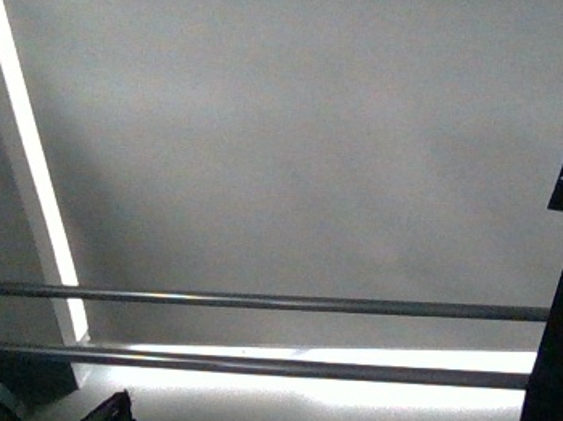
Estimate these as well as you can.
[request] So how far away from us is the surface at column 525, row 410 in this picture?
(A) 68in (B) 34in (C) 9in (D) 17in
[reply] B
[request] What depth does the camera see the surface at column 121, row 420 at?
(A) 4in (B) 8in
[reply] A
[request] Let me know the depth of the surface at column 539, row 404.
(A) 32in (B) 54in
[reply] A
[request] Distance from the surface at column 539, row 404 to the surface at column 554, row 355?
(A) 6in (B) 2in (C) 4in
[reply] C
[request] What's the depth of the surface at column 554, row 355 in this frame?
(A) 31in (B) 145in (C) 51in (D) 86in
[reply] A
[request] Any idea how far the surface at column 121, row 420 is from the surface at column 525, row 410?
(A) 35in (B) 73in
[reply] A
